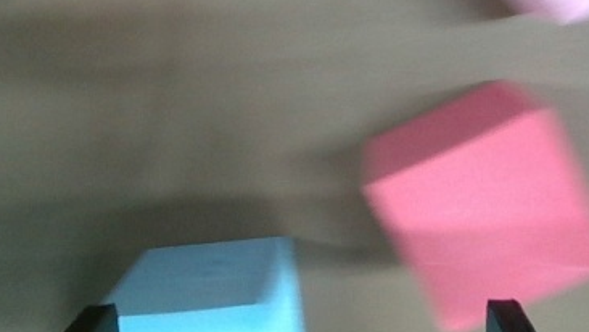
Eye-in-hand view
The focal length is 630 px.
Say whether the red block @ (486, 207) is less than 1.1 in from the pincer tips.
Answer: no
